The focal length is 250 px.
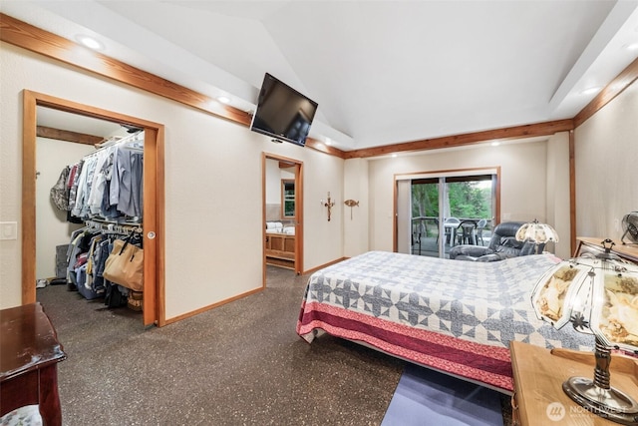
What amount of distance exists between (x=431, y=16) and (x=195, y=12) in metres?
2.47

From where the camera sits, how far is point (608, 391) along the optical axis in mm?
813

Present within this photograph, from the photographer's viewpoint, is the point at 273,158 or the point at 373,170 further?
the point at 373,170

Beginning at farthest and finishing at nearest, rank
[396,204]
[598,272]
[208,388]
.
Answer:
[396,204], [208,388], [598,272]

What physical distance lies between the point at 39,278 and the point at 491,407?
600cm

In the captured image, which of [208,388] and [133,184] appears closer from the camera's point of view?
[208,388]

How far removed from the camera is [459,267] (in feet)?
8.94

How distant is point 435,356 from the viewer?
1.77 meters

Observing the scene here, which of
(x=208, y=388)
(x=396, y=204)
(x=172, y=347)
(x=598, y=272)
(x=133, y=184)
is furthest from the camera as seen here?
(x=396, y=204)

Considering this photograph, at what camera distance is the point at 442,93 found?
3670mm

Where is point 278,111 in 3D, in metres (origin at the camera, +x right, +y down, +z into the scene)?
(-0.52, -1.31, 3.20)

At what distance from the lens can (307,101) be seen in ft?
11.3

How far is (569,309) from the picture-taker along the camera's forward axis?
782 mm

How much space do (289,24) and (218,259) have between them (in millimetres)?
3034

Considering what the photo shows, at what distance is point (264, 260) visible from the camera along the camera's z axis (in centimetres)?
382

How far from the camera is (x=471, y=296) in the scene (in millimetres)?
1827

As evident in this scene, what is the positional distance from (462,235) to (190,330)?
4965 millimetres

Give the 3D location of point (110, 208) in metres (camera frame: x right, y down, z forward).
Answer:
(-2.43, -0.06, 2.90)

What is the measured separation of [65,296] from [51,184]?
1.98 metres

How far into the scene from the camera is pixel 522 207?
4387mm

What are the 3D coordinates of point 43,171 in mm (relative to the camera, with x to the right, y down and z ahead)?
(-4460, -677, 4035)

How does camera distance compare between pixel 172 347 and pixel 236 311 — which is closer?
pixel 172 347

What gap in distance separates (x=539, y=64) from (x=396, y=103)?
1743mm
